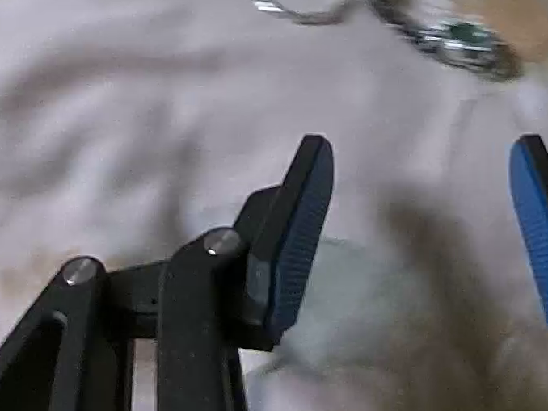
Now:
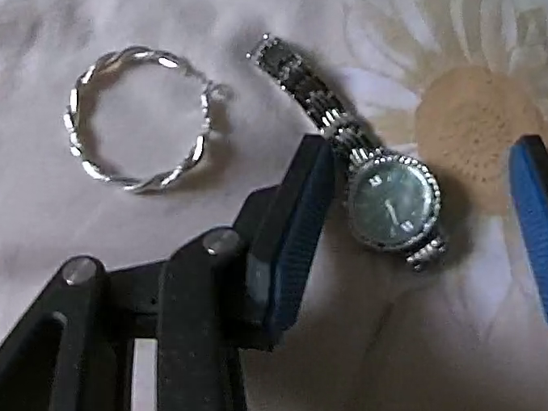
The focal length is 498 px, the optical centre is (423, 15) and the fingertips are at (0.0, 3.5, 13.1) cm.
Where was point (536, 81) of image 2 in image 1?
out of view
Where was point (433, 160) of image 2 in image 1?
[489, 24]
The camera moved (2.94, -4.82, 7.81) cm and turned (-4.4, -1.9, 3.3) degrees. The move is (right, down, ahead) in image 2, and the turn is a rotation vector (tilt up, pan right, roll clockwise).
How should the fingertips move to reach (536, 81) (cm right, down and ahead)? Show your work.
Same point in image 1: out of view, so can't triangulate
Estimated depth ≈ 14.2 cm
Right of the camera = (x - centre x) * depth / focal length = (536 - 423) * 14.2 / 498 = 3.2 cm
Down from the camera = (y - centre y) * depth / focal length = (81 - 15) * 14.2 / 498 = 1.9 cm
From the fingertips = (right, down, depth) - fingertips = (3.2, 1.9, 14.2) - (0.0, 3.5, 13.1) = (3.2, -1.6, 1.1) cm
If I closed now, would that point be between the fingertips? maybe
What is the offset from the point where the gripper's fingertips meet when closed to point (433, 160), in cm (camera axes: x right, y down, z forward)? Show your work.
Same point in image 1: (489, 24)
Lens distortion: small
Corrected for the turn = (489, 24) rotated by (4.4, 1.9, -3.3) degrees = (505, -19)
Parallax in y = -19 - 160 = -179 px
Pixels from centre = -19 - 15 = -34 px
Depth = (focal length * move down - pixels from centre * move ahead) / parallax = (498 * (-4.82) - (-34) * 7.81) / (-179) = (-2400.36 - (-265.54)) / (-179) = -2134.82 / (-179) = 11.9 cm
Right of the camera = (x - centre x) * depth / focal length = (433 - 423) * 11.9 / 498 = 0.2 cm
Down from the camera = (y - centre y) * depth / focal length = (160 - 15) * 11.9 / 498 = 3.5 cm
From the fingertips = (right, down, depth) - fingertips = (0.2, 3.5, 11.9) - (0.0, 3.5, 13.1) = (0.2, 0.0, -1.2) cm
If I closed now, would that point be between the fingertips? yes
